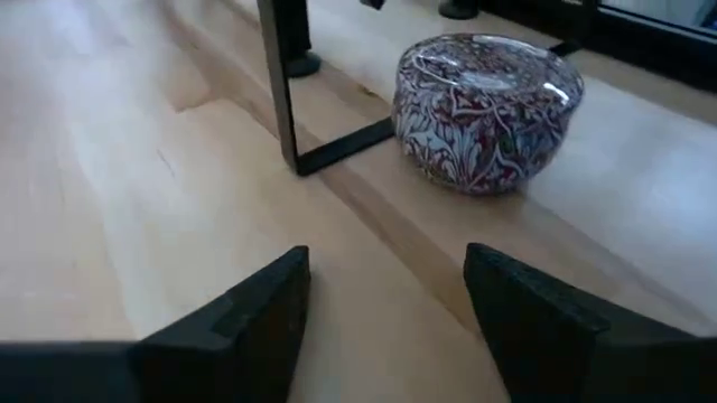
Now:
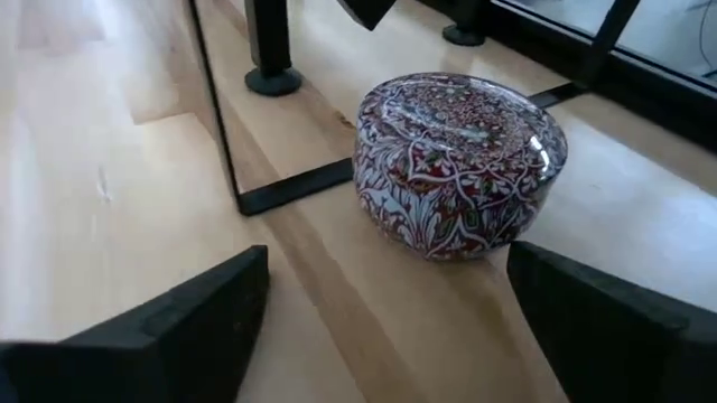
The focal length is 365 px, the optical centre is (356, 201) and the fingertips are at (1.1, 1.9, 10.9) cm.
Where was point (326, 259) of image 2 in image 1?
[381, 202]
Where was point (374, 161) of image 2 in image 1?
[419, 105]
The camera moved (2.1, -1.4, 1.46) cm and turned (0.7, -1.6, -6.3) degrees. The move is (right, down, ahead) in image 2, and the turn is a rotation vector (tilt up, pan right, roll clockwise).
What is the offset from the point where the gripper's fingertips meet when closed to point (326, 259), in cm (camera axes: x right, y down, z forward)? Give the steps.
Same point in image 1: (381, 202)
Lens distortion: small
Without the rotation = (381, 202) rotated by (-0.7, 1.6, 6.3) degrees = (391, 210)
Shift in x = 391 − 326 = 65 px
Pixels from centre = 391 − 356 = 35 px
Depth = (focal length × move right − pixels from centre × move ahead) / shift = (365 × 2.1 − 35 × 1.46) / 65 = (766.5 − 51.1) / 65 = 715.4 / 65 = 11.0 cm
Right of the camera = (x − centre x) × depth / focal length = (326 − 356) × 11.0 / 365 = -0.9 cm
Down from the camera = (y − centre y) × depth / focal length = (259 − 201) × 11.0 / 365 = 1.7 cm
Offset = (right, down, depth) − fingertips = (-0.9, 1.7, 11.0) − (1.1, 1.9, 10.9) = (-2.0, -0.2, 0.1) cm
Between the fingers? yes
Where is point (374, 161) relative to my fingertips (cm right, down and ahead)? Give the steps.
Same point in image 1: (419, 105)
Lens distortion: small
Without the rotation = (419, 105) rotated by (-0.7, 1.6, 6.3) degrees = (439, 117)
Shift in x = 439 − 374 = 65 px
Pixels from centre = 439 − 356 = 83 px
Depth = (focal length × move right − pixels from centre × move ahead) / shift = (365 × 2.1 − 83 × 1.46) / 65 = (766.5 − 121.18) / 65 = 645.32 / 65 = 9.9 cm
Right of the camera = (x − centre x) × depth / focal length = (374 − 356) × 9.9 / 365 = 0.5 cm
Down from the camera = (y − centre y) × depth / focal length = (161 − 201) × 9.9 / 365 = -1.1 cm
Offset = (right, down, depth) − fingertips = (0.5, -1.1, 9.9) − (1.1, 1.9, 10.9) = (-0.6, -3.0, -1.0) cm
Between the fingers? no
